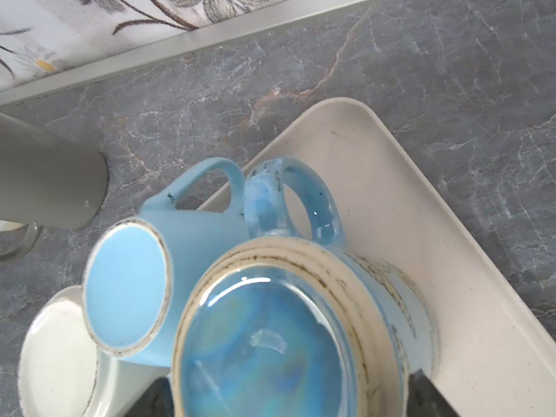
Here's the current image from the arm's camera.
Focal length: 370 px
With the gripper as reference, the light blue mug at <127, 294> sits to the left.
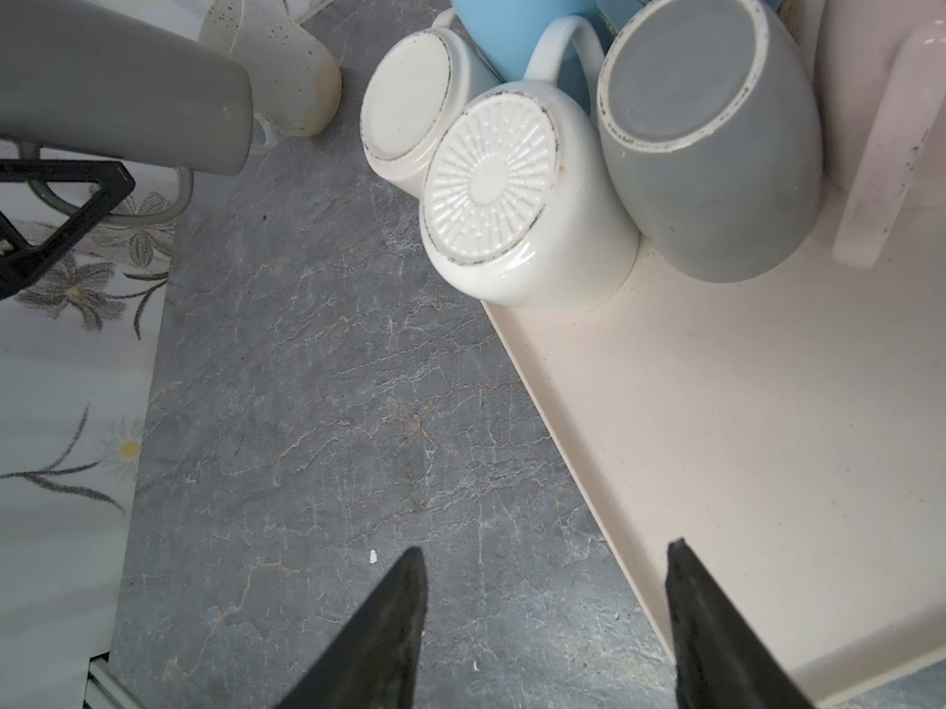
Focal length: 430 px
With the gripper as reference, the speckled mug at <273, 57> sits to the left.
